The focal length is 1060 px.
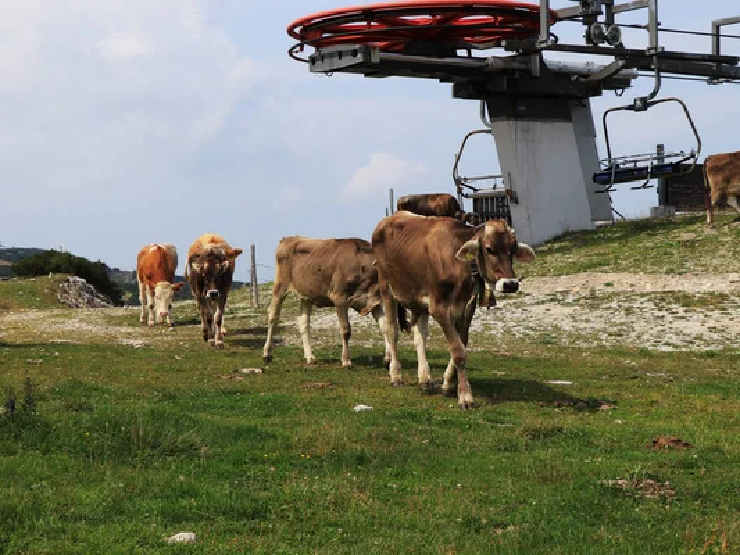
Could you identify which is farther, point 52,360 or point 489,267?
point 52,360

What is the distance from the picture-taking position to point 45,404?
12954 millimetres

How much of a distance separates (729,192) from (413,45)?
41.3 ft

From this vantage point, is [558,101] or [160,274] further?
[558,101]

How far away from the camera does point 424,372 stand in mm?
15837

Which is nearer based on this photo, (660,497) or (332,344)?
(660,497)

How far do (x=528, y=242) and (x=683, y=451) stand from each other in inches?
1341

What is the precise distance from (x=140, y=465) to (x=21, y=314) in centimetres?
2913

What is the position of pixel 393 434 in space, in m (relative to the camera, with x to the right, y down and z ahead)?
(0.26, 1.75, 11.71)

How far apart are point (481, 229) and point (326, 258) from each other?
20.0 feet

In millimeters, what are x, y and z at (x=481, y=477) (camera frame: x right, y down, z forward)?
(1042, 1883, 9934)

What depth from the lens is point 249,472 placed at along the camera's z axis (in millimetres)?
9841

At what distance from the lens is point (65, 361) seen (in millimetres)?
19839

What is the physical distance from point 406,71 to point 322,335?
16.8 m

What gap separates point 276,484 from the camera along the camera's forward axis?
30.9 ft

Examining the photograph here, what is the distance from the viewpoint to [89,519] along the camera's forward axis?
820cm

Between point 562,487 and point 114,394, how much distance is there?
7.20 meters

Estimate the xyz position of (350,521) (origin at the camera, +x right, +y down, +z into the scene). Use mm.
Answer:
(-153, 1918, 8311)

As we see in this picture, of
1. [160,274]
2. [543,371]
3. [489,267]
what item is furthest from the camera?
[160,274]

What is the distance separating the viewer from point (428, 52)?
39733mm

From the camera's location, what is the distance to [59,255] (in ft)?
204

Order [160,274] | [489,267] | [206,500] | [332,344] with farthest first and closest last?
[160,274] > [332,344] > [489,267] > [206,500]

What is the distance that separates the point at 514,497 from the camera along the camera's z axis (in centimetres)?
921
